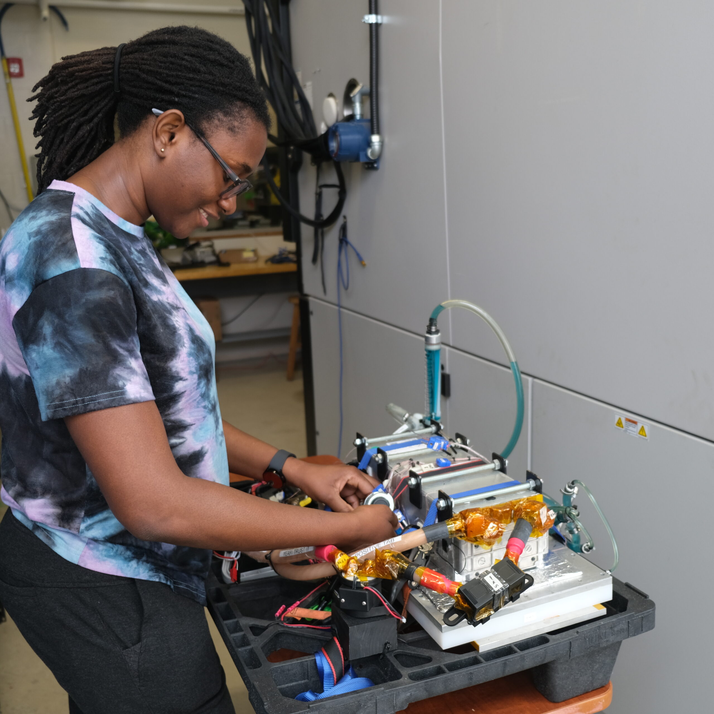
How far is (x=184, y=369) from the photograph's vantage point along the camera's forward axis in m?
0.84

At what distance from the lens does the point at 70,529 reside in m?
0.84

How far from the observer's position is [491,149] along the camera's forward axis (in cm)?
158

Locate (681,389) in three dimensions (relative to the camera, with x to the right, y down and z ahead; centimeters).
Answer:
(58, 6, 121)

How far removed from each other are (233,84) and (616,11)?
0.77 metres

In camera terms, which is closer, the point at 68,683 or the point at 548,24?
the point at 68,683

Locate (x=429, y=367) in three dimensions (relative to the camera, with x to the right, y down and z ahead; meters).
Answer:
(0.13, 0.02, 1.24)

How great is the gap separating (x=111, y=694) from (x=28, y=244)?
1.85 ft

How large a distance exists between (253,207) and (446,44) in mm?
4271

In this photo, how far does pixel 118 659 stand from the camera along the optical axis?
0.85m

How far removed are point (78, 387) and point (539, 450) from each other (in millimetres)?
1166

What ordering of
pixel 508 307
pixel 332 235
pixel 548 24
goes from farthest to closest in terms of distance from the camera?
pixel 332 235
pixel 508 307
pixel 548 24

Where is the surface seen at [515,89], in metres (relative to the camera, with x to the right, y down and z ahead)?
(0.35, -0.58, 1.48)

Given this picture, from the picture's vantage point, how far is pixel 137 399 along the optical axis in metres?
0.71

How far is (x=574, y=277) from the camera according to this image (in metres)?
1.41

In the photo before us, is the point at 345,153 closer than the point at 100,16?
Yes

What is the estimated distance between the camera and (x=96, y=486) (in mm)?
832

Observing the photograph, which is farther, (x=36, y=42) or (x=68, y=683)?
(x=36, y=42)

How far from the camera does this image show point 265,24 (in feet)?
7.89

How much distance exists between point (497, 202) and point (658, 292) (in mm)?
493

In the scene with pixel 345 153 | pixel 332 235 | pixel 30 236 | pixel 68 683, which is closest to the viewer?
pixel 30 236

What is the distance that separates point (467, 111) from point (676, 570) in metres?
1.12

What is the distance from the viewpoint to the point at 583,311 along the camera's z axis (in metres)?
1.39
